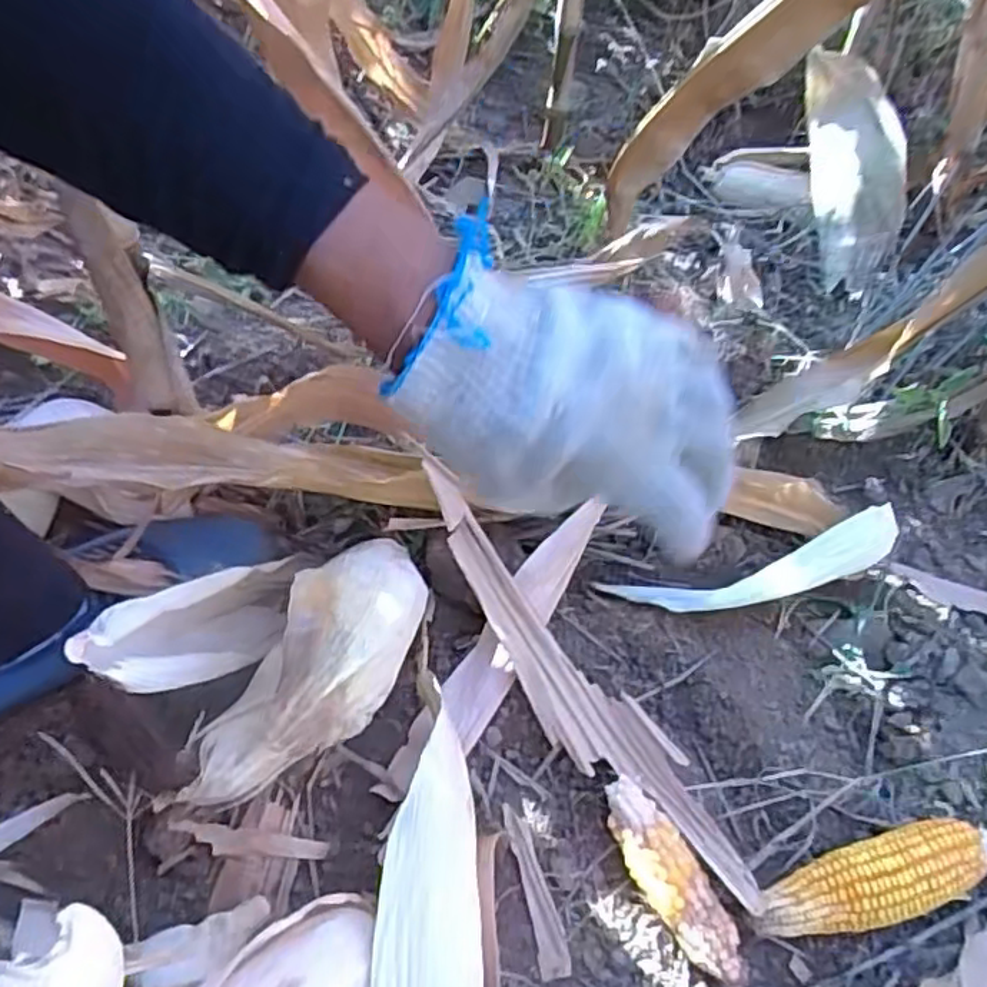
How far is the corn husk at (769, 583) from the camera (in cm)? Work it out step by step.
Edge pixels: (599, 591), (894, 510)
Real size ~ 22.6 cm
Apparent size = sqrt((894 - 599)**2 + (591 - 510)**2) = 306 px
Focal length ~ 800 px
Distance from the camera = focal length * real size / apparent size = 800 * 22.6 / 306 = 59.1 cm
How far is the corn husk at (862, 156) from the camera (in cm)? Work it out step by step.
Edge pixels: (846, 53), (860, 291)
Real size ~ 17.0 cm
Apparent size = sqrt((860 - 846)**2 + (291 - 53)**2) = 238 px
Distance from the camera = focal length * real size / apparent size = 800 * 17.0 / 238 = 57.1 cm
